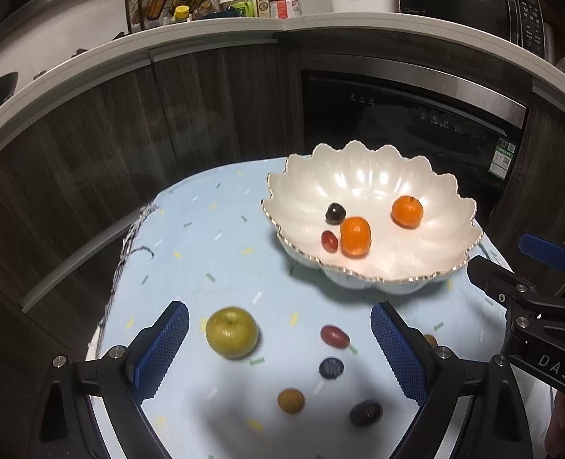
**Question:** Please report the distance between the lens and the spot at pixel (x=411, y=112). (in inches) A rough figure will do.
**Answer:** 17 in

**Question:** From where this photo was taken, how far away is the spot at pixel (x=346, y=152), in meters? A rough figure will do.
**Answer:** 0.37 m

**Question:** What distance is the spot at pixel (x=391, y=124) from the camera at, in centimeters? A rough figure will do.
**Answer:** 48 cm

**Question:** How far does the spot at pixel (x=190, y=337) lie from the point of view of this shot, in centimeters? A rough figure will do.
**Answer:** 21 cm

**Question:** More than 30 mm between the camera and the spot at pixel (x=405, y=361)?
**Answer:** yes

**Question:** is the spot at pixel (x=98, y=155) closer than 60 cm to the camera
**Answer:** yes

